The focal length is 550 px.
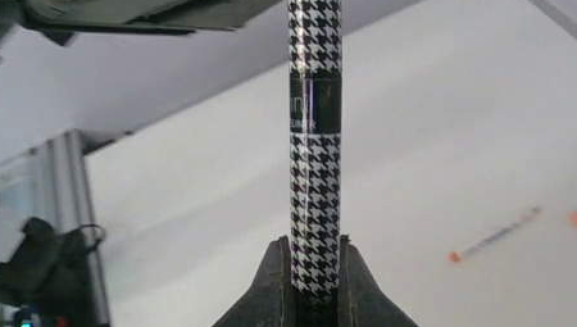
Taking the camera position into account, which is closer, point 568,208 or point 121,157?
point 568,208

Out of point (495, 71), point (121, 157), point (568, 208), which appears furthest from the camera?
point (121, 157)

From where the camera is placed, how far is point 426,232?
2.024 feet

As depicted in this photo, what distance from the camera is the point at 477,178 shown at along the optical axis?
2.103 feet

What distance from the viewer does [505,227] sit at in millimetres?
592

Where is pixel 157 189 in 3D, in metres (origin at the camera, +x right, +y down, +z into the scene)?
(-0.181, 0.036, 0.780)

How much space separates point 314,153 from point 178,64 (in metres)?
0.82

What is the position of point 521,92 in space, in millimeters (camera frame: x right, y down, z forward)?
(302, -92, 703)

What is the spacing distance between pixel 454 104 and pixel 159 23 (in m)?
0.63

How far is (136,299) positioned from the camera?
674mm

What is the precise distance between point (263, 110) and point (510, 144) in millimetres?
349

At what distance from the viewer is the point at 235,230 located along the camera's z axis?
69.7cm

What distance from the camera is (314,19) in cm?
10.1

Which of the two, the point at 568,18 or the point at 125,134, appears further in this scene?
the point at 125,134

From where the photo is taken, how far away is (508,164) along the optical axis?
2.103ft

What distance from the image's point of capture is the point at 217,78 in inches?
36.57

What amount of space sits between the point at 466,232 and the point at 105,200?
1.617 feet

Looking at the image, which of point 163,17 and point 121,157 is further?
point 121,157

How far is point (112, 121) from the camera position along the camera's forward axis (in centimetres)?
92.5

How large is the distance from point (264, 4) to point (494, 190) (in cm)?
55.1

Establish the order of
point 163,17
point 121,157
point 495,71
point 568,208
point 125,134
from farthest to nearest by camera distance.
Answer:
point 125,134, point 121,157, point 495,71, point 568,208, point 163,17

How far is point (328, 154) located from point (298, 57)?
1.9 centimetres

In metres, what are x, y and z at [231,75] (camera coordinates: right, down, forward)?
(-0.093, -0.145, 0.931)
